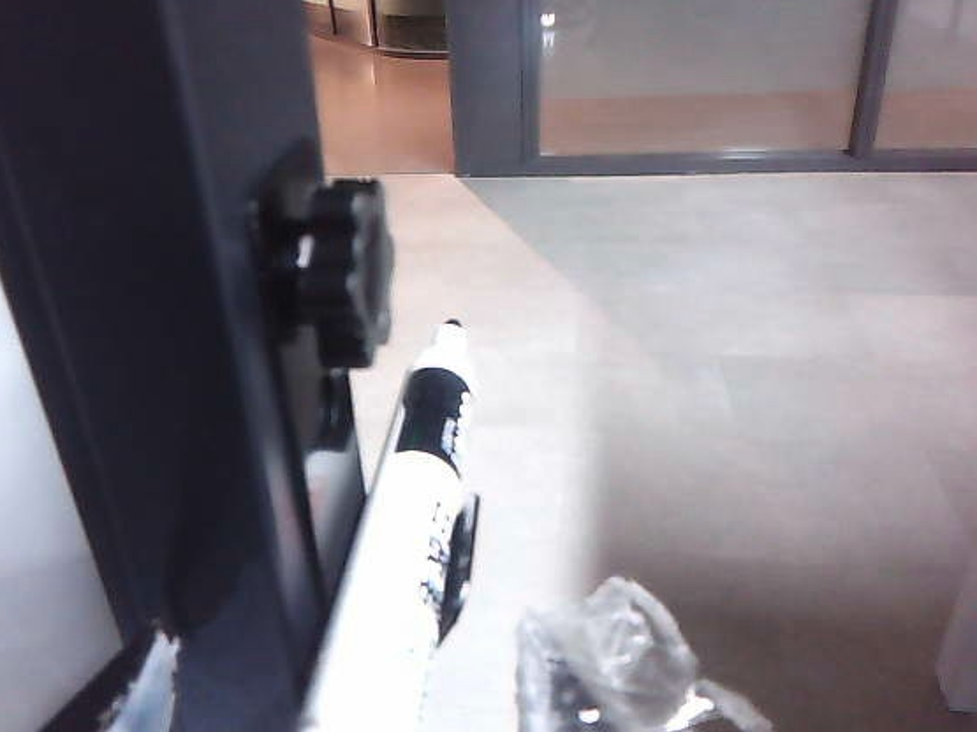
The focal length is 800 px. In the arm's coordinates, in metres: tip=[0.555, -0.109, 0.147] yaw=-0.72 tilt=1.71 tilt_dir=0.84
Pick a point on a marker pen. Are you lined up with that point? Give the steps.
Marker pen: pixel (418, 509)
Where the gripper would land, going straight down: (352, 659)
Gap right in the picture ~ 0.007 m
Gap up in the picture ~ 0.025 m
Picture right, in the arm's axes = (cos(yaw), sin(yaw)) = (cos(-0.72), sin(-0.72)) = (0.752, -0.659)
Picture up, in the arm's axes = (-sin(yaw), cos(yaw)) = (0.659, 0.752)
Move = gap right * picture right + gap up * picture up = 0.007 * (0.752, -0.659) + 0.025 * (0.659, 0.752) = (0.022, 0.014) m
Target = tip + move = (0.555, -0.109) + (0.022, 0.014) = (0.577, -0.095) m
Distance to move = sqrt(0.022**2 + 0.014**2) = 0.026 m
Lined up (within 0.02 m)? 0.026 >= 0.02, so no
